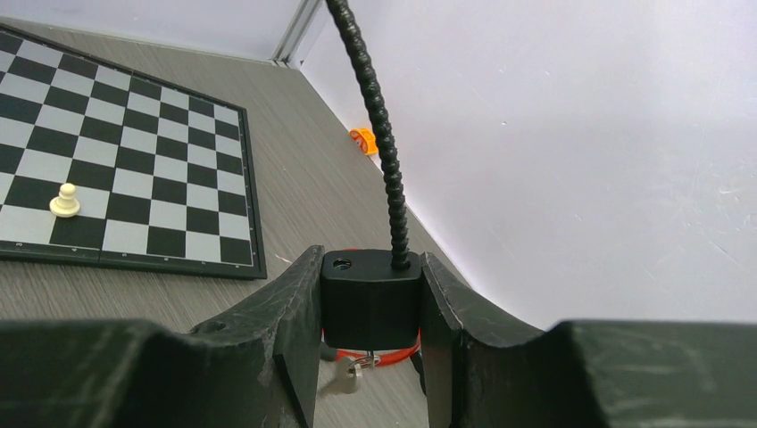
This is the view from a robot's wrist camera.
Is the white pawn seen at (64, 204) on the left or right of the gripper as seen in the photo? left
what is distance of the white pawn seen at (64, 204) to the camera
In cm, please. 34.1
